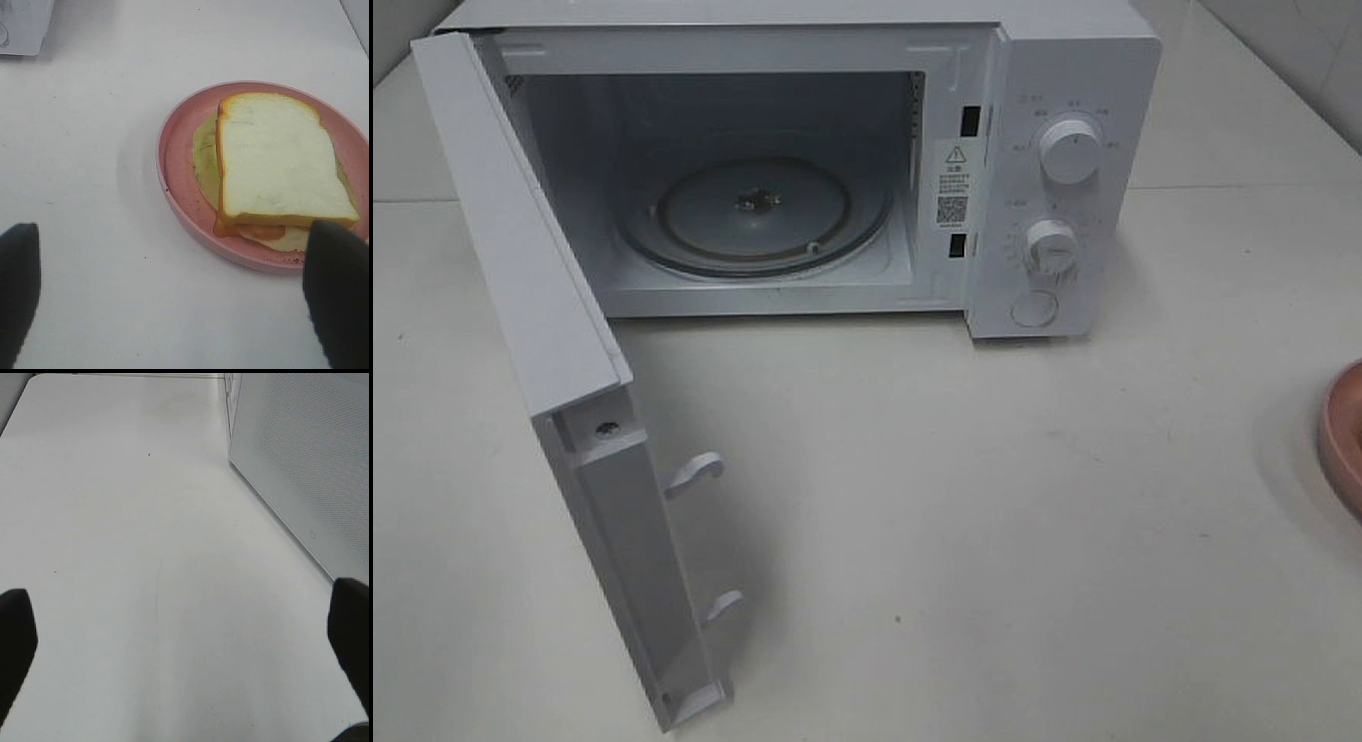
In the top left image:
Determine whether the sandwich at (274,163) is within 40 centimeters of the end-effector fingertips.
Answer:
Yes.
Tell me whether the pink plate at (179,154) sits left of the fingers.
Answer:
No.
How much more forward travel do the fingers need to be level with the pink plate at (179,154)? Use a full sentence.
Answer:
Along where the gripper points, the separation between its tips and the pink plate at (179,154) is 29.9 centimeters.
